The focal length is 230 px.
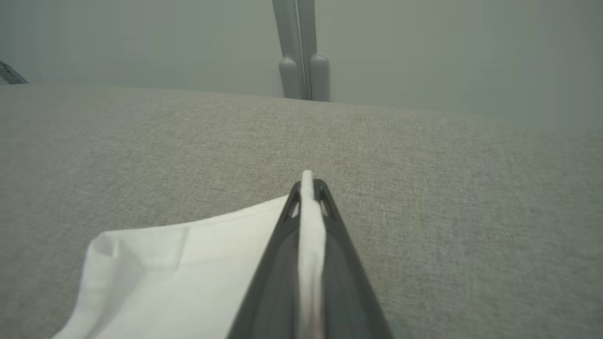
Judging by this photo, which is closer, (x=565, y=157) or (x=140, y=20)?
(x=565, y=157)

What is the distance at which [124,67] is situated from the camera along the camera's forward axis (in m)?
0.58

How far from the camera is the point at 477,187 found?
141 millimetres

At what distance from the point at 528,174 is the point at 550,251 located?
5.3 cm

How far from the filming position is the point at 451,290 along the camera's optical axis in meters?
0.11

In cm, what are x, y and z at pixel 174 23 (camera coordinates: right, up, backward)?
(-26.1, 29.3, -45.9)

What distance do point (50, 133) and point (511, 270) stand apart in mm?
361

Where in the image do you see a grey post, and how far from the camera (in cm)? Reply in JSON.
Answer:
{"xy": [301, 52], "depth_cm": 47.0}

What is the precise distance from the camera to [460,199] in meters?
0.14

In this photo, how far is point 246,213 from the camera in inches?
5.25

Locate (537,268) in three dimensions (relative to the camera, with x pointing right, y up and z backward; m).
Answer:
(0.114, -0.049, -0.110)

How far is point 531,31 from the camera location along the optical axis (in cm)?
34.0

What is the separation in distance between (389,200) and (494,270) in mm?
58

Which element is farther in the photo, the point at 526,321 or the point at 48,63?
the point at 48,63

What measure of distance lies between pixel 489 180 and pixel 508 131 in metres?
0.06

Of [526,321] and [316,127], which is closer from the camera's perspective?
[526,321]

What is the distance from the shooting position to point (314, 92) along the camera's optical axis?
0.54 metres

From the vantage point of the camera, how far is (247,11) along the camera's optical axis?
0.41m
